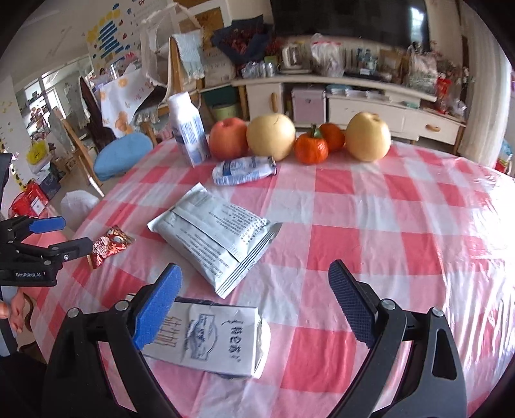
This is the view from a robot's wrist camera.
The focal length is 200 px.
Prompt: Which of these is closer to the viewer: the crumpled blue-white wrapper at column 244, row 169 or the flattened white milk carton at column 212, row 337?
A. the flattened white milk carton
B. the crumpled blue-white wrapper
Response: A

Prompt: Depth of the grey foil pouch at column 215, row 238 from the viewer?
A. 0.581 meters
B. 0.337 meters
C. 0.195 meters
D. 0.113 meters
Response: C

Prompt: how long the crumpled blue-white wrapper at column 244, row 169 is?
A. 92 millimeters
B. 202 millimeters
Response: A

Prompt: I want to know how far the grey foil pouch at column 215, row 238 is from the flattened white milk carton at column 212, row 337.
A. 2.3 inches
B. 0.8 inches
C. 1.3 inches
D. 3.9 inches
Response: D

